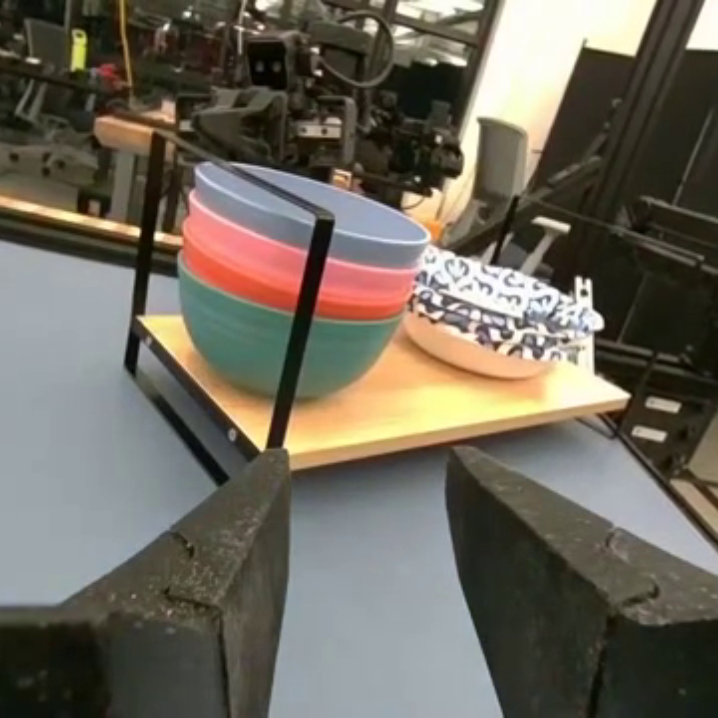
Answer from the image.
How much approach distance remains between the fingertips and the green bowl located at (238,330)? Report lengths in inches. 9.9 inches.
Is the gripper more to the left than the green bowl is? True or false? False.
